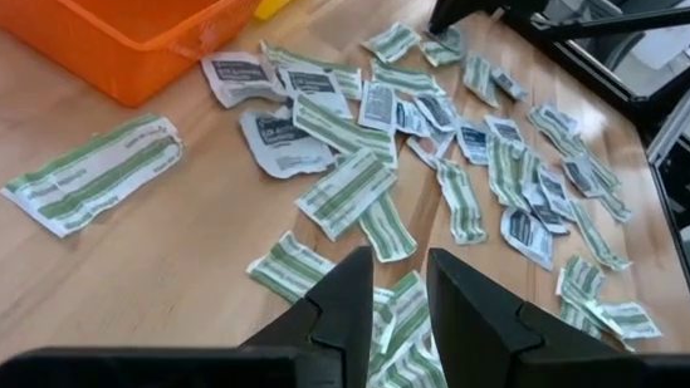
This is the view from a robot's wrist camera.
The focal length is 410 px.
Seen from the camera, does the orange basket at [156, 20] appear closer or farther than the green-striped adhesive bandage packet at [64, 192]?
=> farther
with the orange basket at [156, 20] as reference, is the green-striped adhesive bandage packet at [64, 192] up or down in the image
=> down
